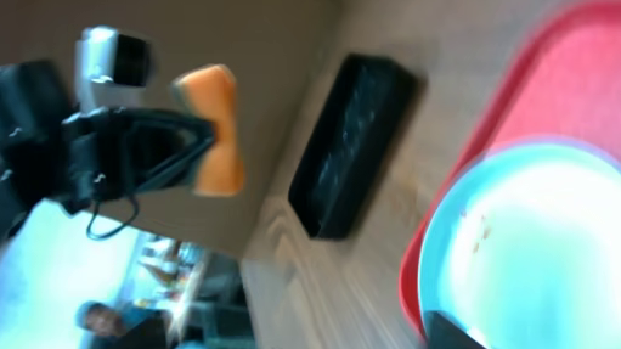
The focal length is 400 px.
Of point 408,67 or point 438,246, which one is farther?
point 408,67

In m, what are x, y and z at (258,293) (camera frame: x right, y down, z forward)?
(-0.108, 0.245, 0.802)

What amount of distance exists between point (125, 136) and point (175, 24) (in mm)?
588

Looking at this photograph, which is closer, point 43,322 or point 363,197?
point 363,197

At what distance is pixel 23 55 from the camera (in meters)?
0.72

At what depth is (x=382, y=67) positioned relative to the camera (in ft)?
1.83

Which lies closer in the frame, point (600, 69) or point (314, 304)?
point (600, 69)

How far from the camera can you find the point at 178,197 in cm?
89.1

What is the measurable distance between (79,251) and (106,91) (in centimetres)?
300.5

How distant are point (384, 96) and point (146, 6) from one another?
21.42 inches

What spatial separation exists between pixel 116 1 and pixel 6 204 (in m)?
0.57

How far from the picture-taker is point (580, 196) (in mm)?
269

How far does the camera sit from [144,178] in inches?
11.60

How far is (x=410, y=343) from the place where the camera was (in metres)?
0.38

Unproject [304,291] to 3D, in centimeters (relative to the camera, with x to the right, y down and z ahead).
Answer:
(-1.0, 18.3, 61.6)

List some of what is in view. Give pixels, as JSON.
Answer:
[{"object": "black tray", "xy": [351, 148]}]

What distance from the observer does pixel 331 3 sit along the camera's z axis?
0.87 metres

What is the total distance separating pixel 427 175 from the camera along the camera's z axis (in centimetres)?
43.2
